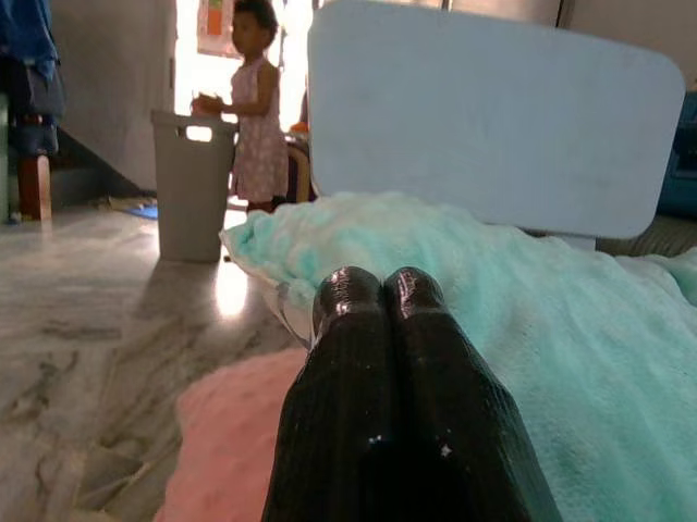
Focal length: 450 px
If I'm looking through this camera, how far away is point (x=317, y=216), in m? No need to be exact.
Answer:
around 0.17 m
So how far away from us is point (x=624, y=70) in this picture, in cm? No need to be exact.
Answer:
around 42 cm
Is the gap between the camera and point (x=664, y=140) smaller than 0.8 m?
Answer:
yes
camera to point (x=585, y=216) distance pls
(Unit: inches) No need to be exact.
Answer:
around 17 in
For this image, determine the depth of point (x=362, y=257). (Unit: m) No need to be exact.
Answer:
around 0.13 m
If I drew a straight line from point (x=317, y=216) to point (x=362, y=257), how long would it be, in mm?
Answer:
around 46 mm
